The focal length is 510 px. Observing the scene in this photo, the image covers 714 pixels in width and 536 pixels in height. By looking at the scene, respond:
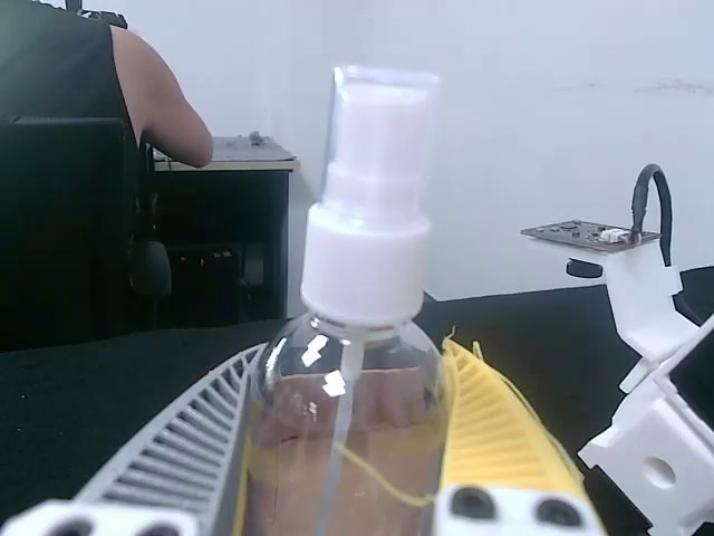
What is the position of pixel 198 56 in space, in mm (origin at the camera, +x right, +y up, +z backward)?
(-537, 756, -1879)

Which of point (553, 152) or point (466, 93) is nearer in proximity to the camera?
point (553, 152)

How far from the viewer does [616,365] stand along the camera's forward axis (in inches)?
16.86

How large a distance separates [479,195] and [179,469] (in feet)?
4.02

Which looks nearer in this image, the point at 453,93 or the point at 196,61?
the point at 453,93

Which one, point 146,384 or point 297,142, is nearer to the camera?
point 146,384

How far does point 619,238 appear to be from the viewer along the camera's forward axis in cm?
20.7

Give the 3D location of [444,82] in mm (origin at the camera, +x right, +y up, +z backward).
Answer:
(265, 471, -1336)

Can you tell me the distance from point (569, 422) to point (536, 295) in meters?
0.23

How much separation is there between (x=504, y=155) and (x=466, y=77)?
24.7cm

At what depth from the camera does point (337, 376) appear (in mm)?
100

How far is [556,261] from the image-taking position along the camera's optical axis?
1.01 metres

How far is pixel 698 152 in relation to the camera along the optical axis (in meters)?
0.73

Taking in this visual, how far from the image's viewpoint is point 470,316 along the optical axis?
502 millimetres

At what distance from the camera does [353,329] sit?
102 millimetres

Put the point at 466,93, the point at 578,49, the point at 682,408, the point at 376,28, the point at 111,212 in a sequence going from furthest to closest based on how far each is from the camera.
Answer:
the point at 376,28 > the point at 466,93 > the point at 578,49 > the point at 111,212 > the point at 682,408

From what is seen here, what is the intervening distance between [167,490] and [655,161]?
90.0cm

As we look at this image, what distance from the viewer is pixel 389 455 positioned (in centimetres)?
9.9

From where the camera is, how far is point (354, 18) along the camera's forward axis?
5.918 feet

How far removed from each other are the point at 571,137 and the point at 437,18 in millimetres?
595

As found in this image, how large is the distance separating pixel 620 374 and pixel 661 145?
0.53 m

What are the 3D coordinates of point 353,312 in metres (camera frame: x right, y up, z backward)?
(0.002, -0.010, -0.099)

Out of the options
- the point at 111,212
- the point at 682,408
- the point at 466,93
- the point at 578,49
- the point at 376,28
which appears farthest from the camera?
the point at 376,28
